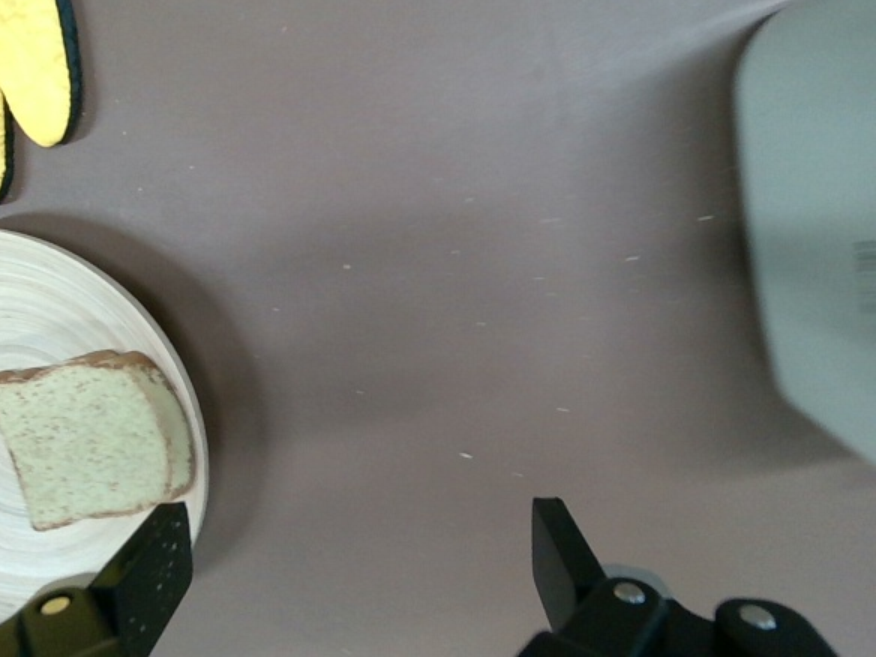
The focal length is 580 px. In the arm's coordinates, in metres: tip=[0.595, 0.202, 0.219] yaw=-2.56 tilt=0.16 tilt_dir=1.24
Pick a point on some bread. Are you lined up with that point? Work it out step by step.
Bread: pixel (93, 425)
Going straight down, the gripper lands at: (423, 316)
Error right in the picture ≈ -0.213 m
Error up in the picture ≈ -0.065 m
Picture right, in the arm's axes = (cos(yaw), sin(yaw)) = (cos(-2.56), sin(-2.56)) = (-0.836, -0.549)
Picture up, in the arm's axes = (-sin(yaw), cos(yaw)) = (0.549, -0.836)
Move = error right × picture right + error up × picture up = -0.213 × (-0.836, -0.549) + (-0.065) × (0.549, -0.836) = (0.142, 0.171) m
Target = tip + move = (0.595, 0.202) + (0.142, 0.171) = (0.737, 0.373) m
Length of the move = √(0.142² + 0.171²) = 0.222 m
Lined up (within 0.02 m)? 0.222 ≥ 0.02, so no
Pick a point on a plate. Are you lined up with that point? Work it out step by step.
Plate: pixel (8, 300)
Going straight down, the gripper lands at: (423, 316)
Error right in the picture ≈ -0.285 m
Error up in the picture ≈ 0.010 m
Picture right, in the arm's axes = (cos(yaw), sin(yaw)) = (cos(-2.56), sin(-2.56)) = (-0.836, -0.549)
Picture up, in the arm's axes = (-sin(yaw), cos(yaw)) = (0.549, -0.836)
Move = error right × picture right + error up × picture up = -0.285 × (-0.836, -0.549) + 0.010 × (0.549, -0.836) = (0.244, 0.148) m
Target = tip + move = (0.595, 0.202) + (0.244, 0.148) = (0.839, 0.350) m
Length of the move = √(0.244² + 0.148²) = 0.285 m
Lined up (within 0.02 m)? 0.285 ≥ 0.02, so no
